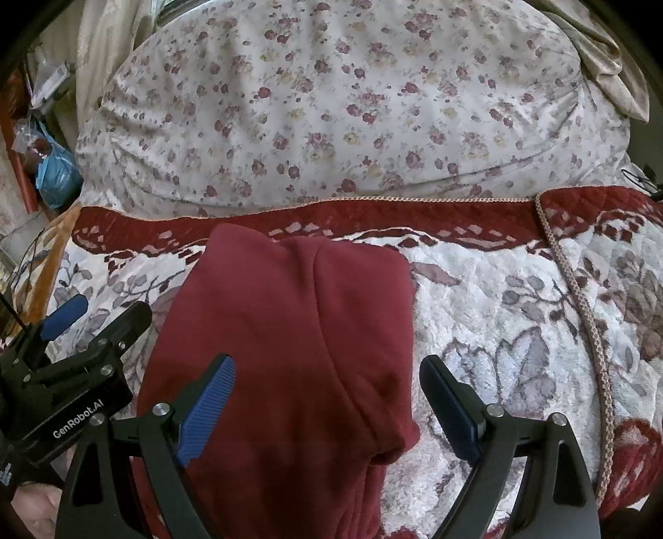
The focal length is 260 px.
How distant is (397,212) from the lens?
1.250ft

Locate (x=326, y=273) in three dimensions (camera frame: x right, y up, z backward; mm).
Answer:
(-1, 10, -186)

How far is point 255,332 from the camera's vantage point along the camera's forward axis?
16.2 cm

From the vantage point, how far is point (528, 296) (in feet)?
0.714

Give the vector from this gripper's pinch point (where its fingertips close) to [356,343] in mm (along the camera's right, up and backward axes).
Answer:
(16, 4, -14)

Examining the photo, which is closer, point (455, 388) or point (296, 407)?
point (455, 388)

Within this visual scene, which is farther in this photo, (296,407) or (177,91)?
(177,91)

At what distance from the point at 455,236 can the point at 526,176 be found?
0.224m

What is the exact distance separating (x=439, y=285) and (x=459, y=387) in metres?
0.182

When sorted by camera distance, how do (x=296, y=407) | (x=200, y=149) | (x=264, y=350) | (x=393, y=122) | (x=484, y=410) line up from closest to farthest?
(x=484, y=410), (x=296, y=407), (x=264, y=350), (x=393, y=122), (x=200, y=149)

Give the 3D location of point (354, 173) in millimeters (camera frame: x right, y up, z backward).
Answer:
(43, 184, -386)

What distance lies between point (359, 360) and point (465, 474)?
0.399 feet

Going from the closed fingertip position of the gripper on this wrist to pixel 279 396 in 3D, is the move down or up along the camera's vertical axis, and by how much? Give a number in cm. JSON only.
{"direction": "down", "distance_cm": 2.4}

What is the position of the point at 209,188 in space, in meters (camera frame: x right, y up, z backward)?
(-0.230, 0.191, -0.435)

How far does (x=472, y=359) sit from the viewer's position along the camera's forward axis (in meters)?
0.184

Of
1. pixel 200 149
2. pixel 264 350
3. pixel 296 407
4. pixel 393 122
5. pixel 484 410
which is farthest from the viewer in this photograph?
pixel 200 149

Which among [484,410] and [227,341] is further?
[227,341]

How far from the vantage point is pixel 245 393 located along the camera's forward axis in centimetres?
13.5

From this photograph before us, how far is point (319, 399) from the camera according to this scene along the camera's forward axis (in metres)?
0.123

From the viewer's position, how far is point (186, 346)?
0.522ft

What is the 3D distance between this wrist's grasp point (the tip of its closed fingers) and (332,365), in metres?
0.010

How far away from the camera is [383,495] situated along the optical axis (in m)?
0.125

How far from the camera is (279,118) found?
36.7 centimetres

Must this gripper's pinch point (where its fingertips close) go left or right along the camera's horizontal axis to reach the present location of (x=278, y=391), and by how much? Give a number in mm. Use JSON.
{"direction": "left", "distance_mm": 28}

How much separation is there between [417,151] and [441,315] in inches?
11.07

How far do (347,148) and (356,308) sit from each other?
316 mm

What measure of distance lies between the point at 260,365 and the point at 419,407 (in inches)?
4.68
